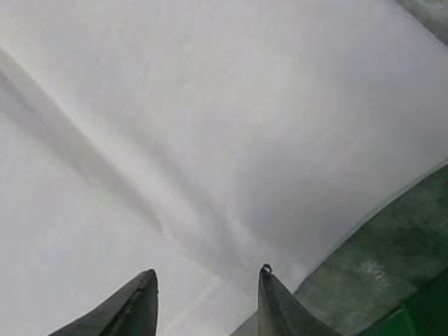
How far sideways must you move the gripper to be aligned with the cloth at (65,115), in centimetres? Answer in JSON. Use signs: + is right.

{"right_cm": -5.4}

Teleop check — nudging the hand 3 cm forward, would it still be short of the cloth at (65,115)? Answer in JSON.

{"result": true}

